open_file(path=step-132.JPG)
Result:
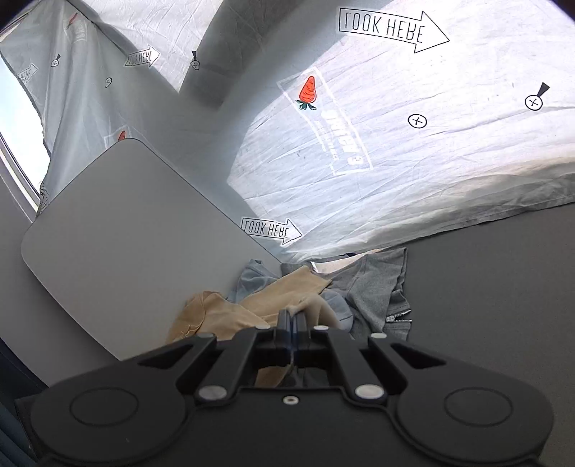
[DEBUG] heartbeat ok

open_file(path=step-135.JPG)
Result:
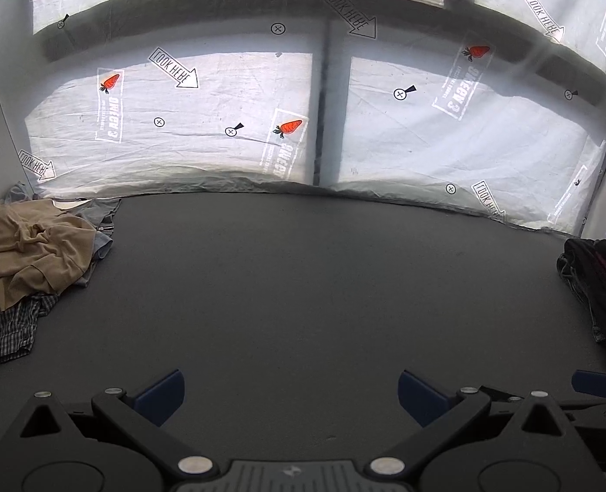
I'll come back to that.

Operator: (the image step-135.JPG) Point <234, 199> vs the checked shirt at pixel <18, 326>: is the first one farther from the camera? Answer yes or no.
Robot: Yes
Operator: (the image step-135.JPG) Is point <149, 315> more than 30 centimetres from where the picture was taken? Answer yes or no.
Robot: Yes
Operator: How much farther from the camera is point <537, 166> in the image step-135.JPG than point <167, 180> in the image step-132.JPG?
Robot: 16.7 centimetres
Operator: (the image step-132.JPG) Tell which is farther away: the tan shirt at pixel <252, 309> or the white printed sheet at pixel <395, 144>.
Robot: The tan shirt
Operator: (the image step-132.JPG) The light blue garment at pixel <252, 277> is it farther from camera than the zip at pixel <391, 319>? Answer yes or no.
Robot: Yes
